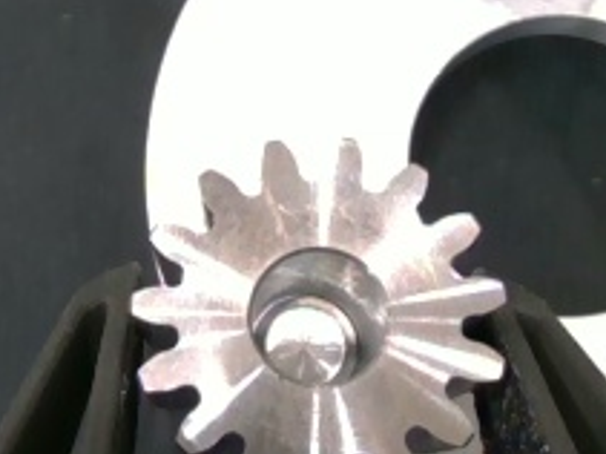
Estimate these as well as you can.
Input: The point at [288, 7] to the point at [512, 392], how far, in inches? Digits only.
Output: 3.4
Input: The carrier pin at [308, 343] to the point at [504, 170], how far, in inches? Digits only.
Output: 3.1
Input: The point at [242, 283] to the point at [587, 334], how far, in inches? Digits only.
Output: 2.9
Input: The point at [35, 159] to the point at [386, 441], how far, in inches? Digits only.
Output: 3.7
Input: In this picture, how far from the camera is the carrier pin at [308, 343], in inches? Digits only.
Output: 4.0
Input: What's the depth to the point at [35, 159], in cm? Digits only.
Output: 16.6
